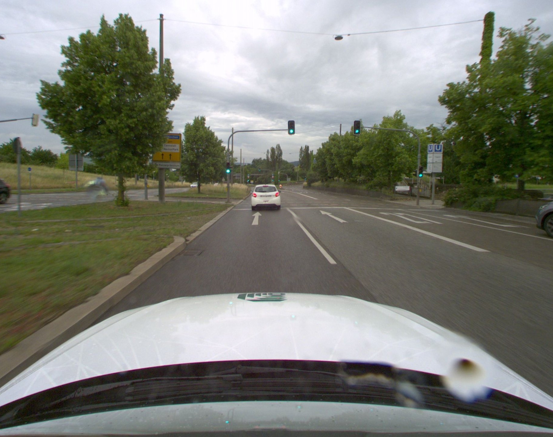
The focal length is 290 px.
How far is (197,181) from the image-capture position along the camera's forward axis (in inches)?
1481

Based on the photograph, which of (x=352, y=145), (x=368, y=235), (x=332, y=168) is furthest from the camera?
(x=332, y=168)

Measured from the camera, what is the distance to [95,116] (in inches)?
497

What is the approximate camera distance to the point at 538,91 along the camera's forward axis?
14.9 metres

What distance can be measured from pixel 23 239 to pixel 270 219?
806 cm

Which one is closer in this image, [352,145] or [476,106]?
[476,106]

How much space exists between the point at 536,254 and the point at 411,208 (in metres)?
12.1

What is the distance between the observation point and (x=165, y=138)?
15.5 m

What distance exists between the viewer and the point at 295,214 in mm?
13809

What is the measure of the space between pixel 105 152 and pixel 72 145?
140 centimetres

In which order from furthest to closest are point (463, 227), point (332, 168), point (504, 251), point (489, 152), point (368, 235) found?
1. point (332, 168)
2. point (489, 152)
3. point (463, 227)
4. point (368, 235)
5. point (504, 251)

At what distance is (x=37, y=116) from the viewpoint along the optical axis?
21.5 m

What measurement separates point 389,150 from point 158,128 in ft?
76.3

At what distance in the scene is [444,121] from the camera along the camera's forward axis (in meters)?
16.7

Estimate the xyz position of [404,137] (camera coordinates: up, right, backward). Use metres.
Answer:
(8.29, 13.14, -30.35)

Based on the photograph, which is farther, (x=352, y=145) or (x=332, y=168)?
(x=332, y=168)

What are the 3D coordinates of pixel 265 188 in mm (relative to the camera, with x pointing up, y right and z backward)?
(1658, -638, -15818)

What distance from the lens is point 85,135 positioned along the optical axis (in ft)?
44.4

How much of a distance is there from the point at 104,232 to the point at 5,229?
288cm

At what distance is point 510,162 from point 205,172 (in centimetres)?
2425

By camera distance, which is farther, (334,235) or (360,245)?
(334,235)

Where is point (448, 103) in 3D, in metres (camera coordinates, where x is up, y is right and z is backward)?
(6.18, 9.24, -15.82)

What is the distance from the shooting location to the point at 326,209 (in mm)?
15729
